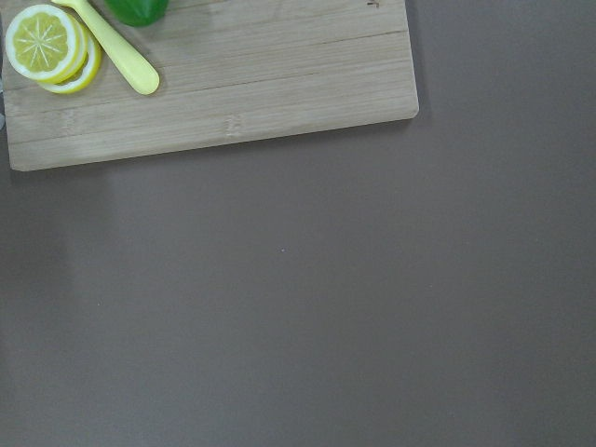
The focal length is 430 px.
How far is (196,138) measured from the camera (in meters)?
0.340

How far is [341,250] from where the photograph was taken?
1.132ft

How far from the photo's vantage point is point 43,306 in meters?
0.359

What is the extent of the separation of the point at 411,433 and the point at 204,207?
24.3 centimetres

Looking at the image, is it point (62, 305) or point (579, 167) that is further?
point (62, 305)

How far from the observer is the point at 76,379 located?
0.356 m

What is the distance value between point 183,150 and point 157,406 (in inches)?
8.26

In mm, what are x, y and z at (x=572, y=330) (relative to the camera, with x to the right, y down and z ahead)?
(212, 81, 334)

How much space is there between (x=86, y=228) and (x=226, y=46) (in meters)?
0.187

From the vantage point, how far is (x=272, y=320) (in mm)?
348

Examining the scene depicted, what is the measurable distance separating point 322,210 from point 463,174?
0.373ft

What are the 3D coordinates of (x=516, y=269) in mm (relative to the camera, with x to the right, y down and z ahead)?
(170, 34, 337)

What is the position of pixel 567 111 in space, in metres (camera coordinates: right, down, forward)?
(0.209, -0.089, 0.336)

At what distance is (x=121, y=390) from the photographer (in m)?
0.354

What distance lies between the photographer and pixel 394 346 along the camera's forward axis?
1.121 ft

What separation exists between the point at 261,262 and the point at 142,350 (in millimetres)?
122

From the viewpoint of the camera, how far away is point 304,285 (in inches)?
13.64

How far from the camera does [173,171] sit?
1.163ft

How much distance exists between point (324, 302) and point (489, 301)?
128 millimetres

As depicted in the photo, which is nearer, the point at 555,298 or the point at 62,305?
the point at 555,298
